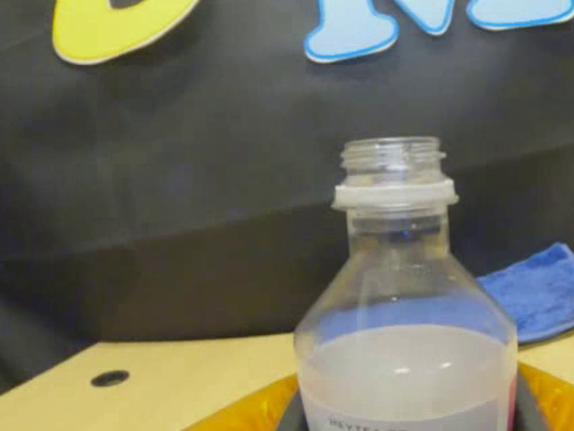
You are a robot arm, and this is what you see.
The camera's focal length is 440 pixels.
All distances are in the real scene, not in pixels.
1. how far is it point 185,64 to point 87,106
19.3 cm
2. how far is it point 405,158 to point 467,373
6.6 cm
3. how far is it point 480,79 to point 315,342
51.1 cm
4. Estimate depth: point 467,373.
9.4 cm
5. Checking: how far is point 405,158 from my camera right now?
11.0 cm
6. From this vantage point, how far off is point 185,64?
58.8 cm
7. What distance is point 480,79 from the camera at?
49.4 cm
